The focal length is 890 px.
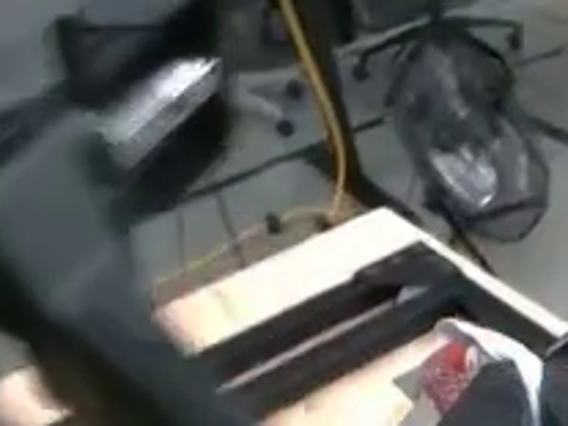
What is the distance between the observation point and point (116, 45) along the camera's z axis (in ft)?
0.600

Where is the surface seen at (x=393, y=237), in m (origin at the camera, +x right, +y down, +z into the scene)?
(0.091, 0.020, 0.718)

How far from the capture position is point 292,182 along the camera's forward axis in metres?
2.959

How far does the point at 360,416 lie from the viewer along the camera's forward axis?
544mm

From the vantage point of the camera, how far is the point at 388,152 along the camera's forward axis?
2863mm

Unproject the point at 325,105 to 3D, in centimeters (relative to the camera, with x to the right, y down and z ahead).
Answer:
(13.7, -32.3, 272.8)

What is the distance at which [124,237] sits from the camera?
162mm

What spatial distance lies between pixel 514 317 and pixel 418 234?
0.155 meters

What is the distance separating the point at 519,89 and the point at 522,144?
1.003 m

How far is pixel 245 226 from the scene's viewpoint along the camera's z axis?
276.5 cm

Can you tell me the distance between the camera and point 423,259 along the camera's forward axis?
0.649 m

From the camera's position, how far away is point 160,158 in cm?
21.6

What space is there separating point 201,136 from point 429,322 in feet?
1.349

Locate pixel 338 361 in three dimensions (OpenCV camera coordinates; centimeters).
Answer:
(3.8, 9.8, 58.6)

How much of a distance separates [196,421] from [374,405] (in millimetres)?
423

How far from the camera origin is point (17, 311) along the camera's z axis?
0.159 metres
